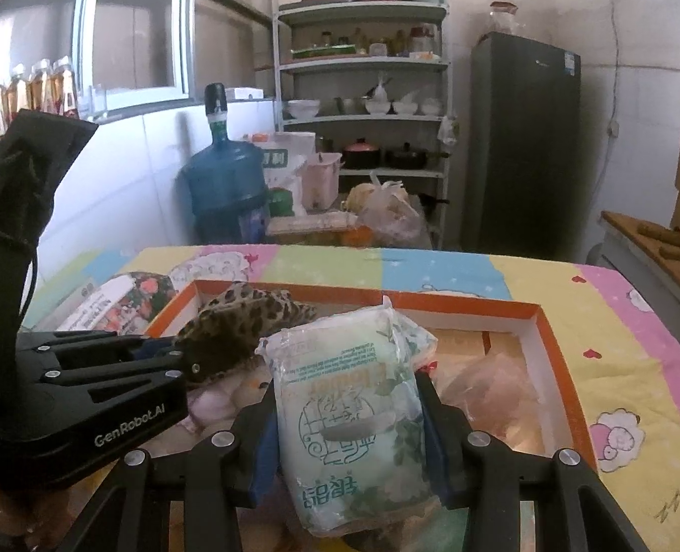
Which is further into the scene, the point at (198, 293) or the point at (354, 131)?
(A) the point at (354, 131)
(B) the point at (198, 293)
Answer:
A
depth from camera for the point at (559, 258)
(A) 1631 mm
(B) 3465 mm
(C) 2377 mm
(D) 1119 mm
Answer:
A
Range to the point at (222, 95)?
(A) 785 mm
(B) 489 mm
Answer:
A
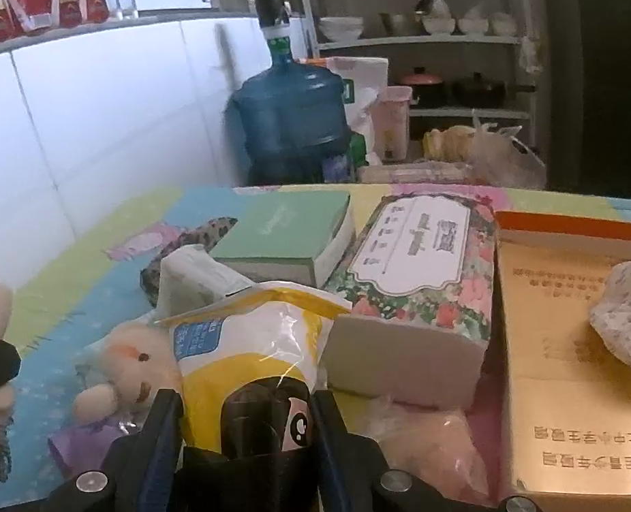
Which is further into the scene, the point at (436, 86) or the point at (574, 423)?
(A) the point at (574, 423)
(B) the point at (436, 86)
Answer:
B
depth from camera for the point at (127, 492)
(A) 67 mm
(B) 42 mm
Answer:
A
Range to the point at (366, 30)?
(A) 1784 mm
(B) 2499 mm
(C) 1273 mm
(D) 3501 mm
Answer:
A
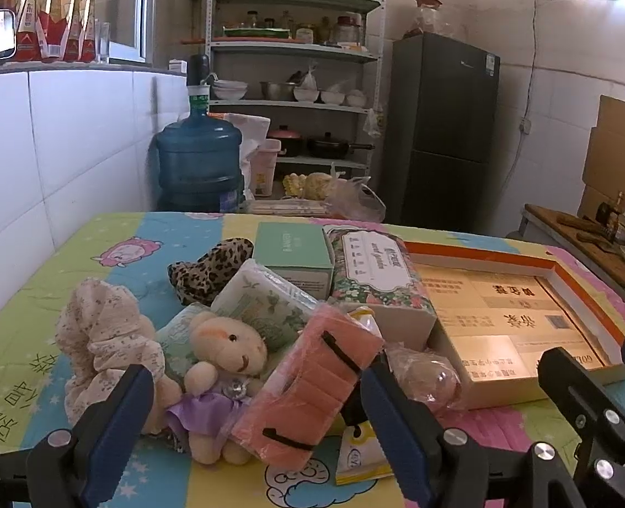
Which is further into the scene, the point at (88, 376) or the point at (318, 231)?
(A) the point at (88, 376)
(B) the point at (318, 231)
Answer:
B
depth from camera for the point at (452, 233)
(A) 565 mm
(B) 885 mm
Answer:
A
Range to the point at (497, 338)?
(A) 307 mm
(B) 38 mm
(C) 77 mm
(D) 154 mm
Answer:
A
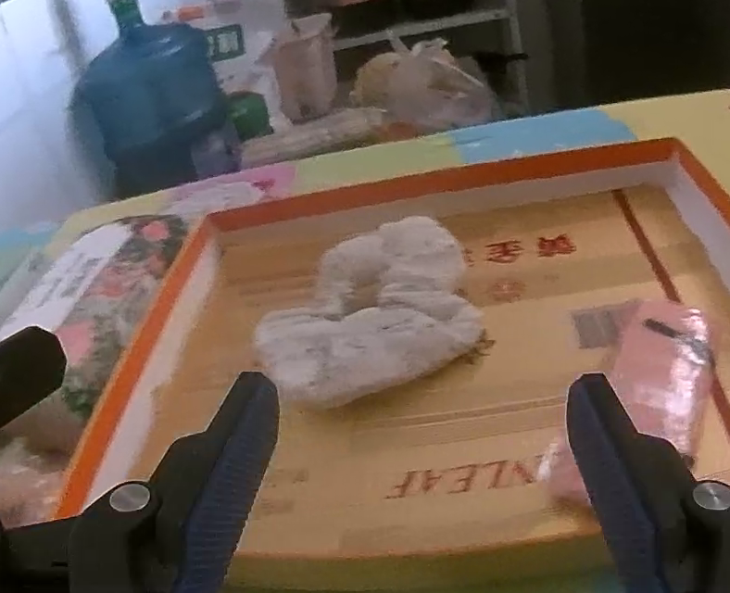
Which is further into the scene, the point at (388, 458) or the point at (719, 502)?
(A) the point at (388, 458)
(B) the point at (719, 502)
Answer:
A
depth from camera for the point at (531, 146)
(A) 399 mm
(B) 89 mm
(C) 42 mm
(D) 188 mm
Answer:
A
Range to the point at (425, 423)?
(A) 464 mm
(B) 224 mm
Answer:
B
